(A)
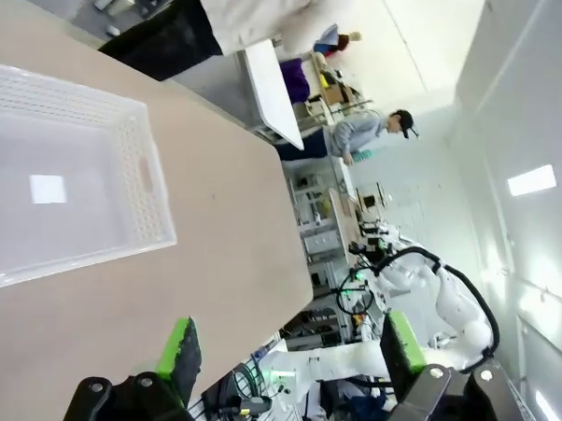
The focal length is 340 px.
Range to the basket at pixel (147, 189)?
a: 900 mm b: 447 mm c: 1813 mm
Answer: b
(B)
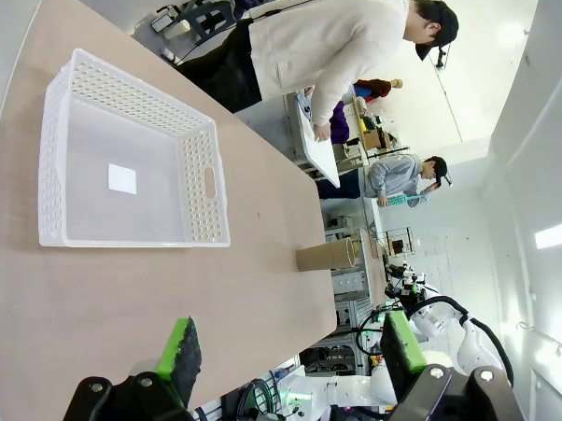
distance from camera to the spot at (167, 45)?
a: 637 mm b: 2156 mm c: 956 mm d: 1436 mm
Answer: b
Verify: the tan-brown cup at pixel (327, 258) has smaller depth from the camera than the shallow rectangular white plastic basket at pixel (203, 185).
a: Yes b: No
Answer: b
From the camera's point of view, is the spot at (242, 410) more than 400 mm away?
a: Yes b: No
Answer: a
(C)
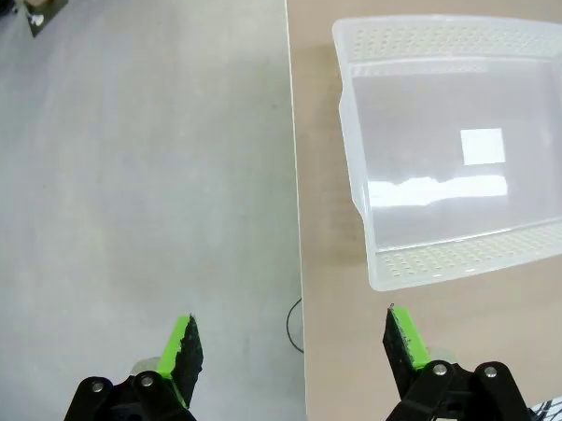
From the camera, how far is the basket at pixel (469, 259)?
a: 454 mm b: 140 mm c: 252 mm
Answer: c
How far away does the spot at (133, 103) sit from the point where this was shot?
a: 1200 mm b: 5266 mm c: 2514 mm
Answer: a
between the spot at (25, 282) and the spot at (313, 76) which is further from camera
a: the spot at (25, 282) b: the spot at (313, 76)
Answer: a
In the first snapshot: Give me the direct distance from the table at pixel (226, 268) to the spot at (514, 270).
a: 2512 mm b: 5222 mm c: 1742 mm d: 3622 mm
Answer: d
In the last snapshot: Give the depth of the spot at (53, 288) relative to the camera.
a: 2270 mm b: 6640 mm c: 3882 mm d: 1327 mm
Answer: d
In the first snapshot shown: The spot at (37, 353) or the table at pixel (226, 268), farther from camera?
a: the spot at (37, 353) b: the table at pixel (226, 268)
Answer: b
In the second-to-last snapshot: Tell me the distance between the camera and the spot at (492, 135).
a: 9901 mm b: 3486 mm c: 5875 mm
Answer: b
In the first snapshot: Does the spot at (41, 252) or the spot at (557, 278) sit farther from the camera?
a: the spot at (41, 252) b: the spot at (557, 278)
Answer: b
